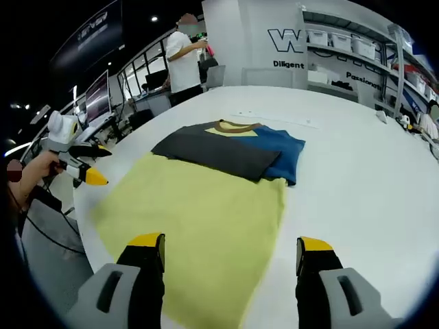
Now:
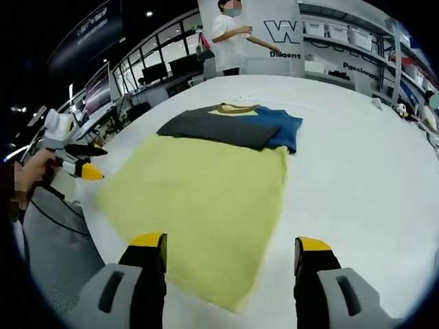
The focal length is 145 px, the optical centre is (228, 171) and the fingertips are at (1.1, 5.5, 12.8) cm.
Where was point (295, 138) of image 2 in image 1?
[295, 166]
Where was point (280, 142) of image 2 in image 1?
[278, 173]
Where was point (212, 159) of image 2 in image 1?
[205, 189]
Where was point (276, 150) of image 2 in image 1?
[274, 182]
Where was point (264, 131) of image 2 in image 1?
[262, 158]
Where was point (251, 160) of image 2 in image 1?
[247, 193]
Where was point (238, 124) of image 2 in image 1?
[235, 147]
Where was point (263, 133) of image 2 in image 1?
[262, 161]
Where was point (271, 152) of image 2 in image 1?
[269, 184]
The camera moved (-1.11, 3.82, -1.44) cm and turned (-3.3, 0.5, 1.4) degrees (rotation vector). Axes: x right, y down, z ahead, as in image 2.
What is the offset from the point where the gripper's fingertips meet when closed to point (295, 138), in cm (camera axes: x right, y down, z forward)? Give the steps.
Match in image 1: (295, 166)
Lens distortion: too large to triangulate
Depth by eye: about 24.3 cm
Right of the camera: about 12.5 cm
Down from the camera: about -6.2 cm
Offset = (right, down, depth) - fingertips = (12.5, -6.2, 24.3) - (1.1, 5.5, 12.8) = (11.4, -11.7, 11.5) cm
Between the fingers? no
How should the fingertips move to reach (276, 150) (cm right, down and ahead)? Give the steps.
Match in image 1: (274, 182)
Lens distortion: small
Corrected for the turn = (274, 182) rotated by (3.3, -0.5, -1.4) degrees = (273, 173)
Shift in y = 173 - 150 = 23 px
Pixels from centre = 173 - 171 = 2 px
Depth = (focal length * move down - pixels from centre * move ahead) / shift = (145 * 3.82 - 2 * (-1.44)) / 23 = (553.9 - (-2.88)) / 23 = 556.78 / 23 = 24.2 cm
Right of the camera: about 8.5 cm
Down from the camera: about -3.7 cm
Offset = (right, down, depth) - fingertips = (8.5, -3.7, 24.2) - (1.1, 5.5, 12.8) = (7.4, -9.2, 11.4) cm
Between the fingers? no
